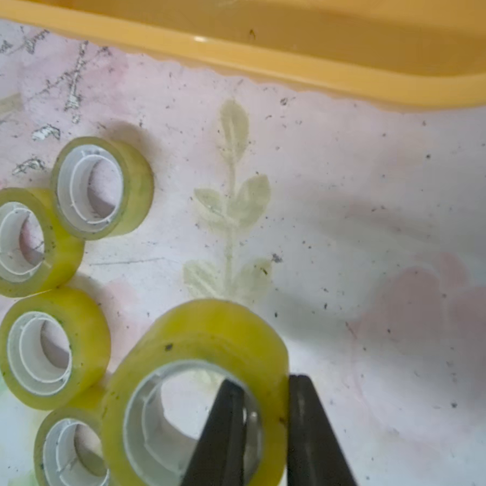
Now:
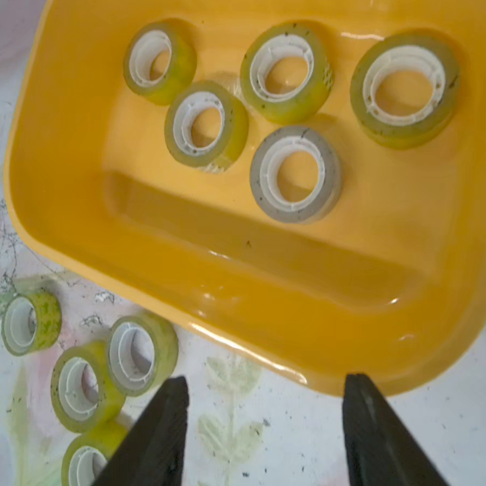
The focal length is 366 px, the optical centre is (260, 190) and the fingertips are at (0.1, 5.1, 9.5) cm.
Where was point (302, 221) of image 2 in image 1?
out of view
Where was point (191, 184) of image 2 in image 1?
out of view
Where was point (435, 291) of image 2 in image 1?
out of view
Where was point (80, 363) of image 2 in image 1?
[16, 213]
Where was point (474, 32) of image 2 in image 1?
out of view
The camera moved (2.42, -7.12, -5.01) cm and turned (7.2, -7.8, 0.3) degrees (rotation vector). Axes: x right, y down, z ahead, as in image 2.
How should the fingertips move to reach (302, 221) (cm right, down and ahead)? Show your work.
In image 1: out of view, so can't triangulate
Estimated depth ≈ 18.1 cm
Right of the camera = (x - centre x) · depth / focal length = (302 - 260) · 18.1 / 366 = 2.1 cm
Down from the camera = (y - centre y) · depth / focal length = (221 - 190) · 18.1 / 366 = 1.5 cm
Offset = (right, down, depth) - fingertips = (2.1, 1.5, 18.1) - (0.1, 5.1, 9.5) = (2.0, -3.6, 8.6) cm
Between the fingers? no
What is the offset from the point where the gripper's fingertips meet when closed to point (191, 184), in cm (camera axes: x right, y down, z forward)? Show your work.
In image 1: out of view, so can't triangulate
Estimated depth ≈ 23.2 cm
Right of the camera = (x - centre x) · depth / focal length = (191 - 260) · 23.2 / 366 = -4.4 cm
Down from the camera = (y - centre y) · depth / focal length = (184 - 190) · 23.2 / 366 = -0.4 cm
Offset = (right, down, depth) - fingertips = (-4.4, -0.4, 23.2) - (0.1, 5.1, 9.5) = (-4.5, -5.5, 13.7) cm
Between the fingers? no
